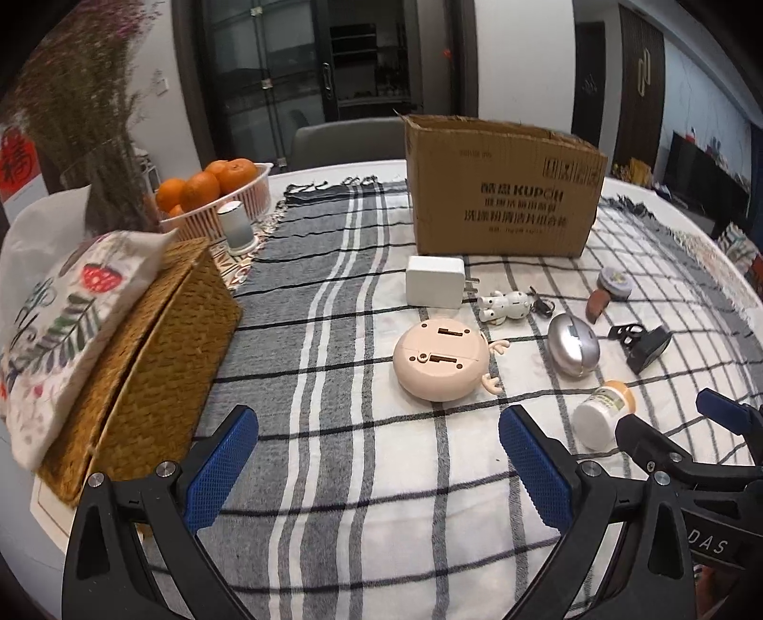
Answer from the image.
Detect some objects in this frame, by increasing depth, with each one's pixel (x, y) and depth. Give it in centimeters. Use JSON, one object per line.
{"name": "small round container", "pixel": [594, 421], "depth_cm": 15.5}
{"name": "pink round plastic device", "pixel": [437, 359], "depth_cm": 20.0}
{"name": "silver computer mouse", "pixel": [574, 348], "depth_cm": 20.0}
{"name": "white panda figurine", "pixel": [494, 308], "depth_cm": 25.2}
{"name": "white power adapter", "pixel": [437, 282], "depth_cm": 26.1}
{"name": "small round container", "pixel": [620, 285], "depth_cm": 26.1}
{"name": "cardboard box", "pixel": [477, 186], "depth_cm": 26.8}
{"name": "orange fruit", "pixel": [203, 188], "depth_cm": 36.2}
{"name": "white plastic basket", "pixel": [203, 221], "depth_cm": 39.0}
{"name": "orange fruit", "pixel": [238, 172], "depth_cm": 39.3}
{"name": "orange fruit", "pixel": [215, 167], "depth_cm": 41.0}
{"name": "orange fruit", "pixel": [168, 194], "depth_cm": 41.6}

